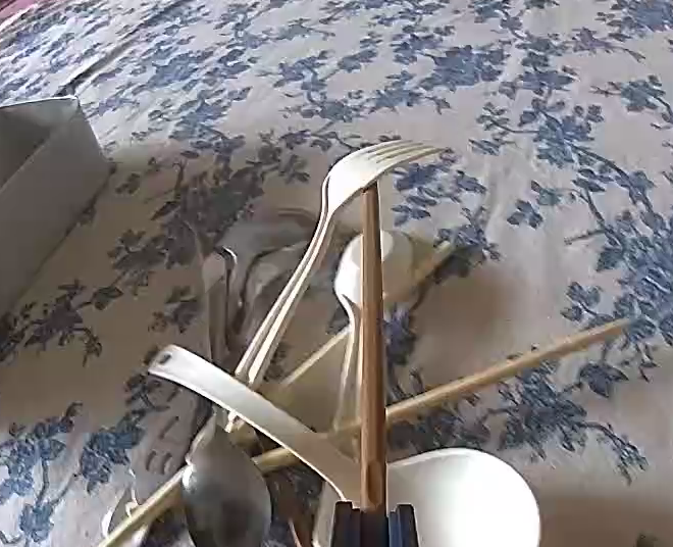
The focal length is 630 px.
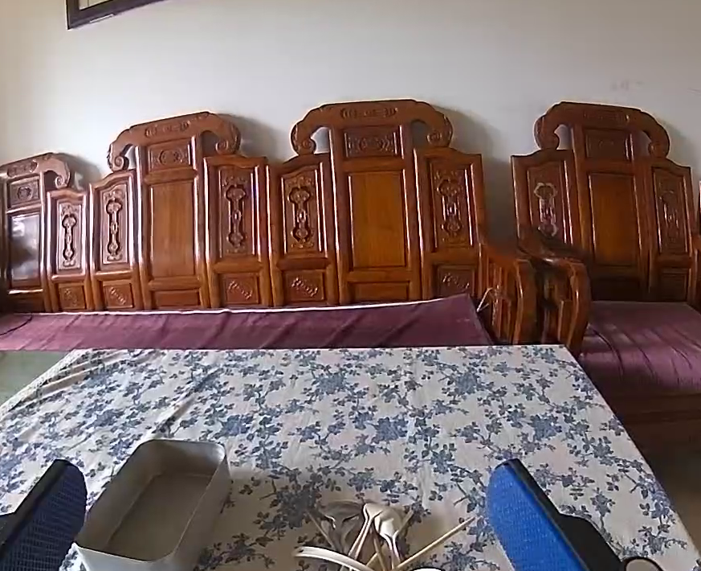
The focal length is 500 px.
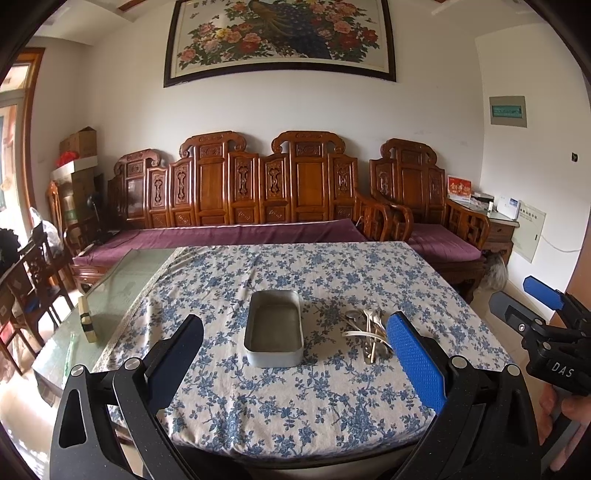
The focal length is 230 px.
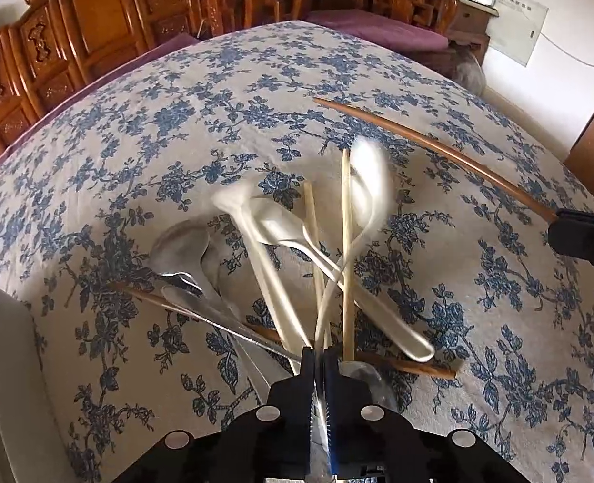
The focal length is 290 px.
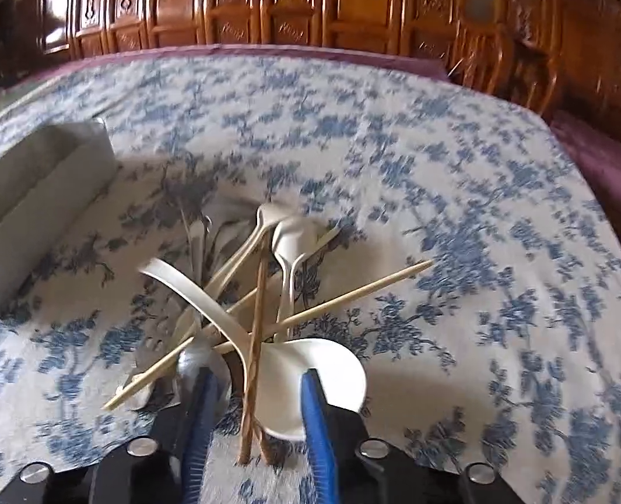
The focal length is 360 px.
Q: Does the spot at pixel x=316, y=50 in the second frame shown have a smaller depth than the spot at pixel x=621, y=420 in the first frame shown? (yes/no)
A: No
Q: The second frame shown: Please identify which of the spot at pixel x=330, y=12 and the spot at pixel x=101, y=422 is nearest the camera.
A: spot at pixel x=101, y=422
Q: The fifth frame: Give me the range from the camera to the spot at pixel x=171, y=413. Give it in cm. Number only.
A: 8.4
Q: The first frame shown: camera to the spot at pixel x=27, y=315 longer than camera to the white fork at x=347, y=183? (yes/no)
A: Yes
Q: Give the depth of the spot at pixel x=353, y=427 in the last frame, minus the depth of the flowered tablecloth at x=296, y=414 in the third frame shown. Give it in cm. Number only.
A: -24.4
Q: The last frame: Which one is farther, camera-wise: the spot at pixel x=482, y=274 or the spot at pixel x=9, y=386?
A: spot at pixel x=482, y=274
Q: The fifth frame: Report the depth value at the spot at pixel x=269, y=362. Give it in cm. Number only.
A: 16.7
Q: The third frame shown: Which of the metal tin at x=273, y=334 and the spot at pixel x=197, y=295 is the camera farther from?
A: spot at pixel x=197, y=295
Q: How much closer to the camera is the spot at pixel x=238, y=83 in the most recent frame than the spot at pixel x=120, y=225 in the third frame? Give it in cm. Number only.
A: 102.1
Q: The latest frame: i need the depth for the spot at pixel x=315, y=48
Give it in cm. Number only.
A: 107.2
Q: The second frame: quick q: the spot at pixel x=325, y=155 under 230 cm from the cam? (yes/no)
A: Yes
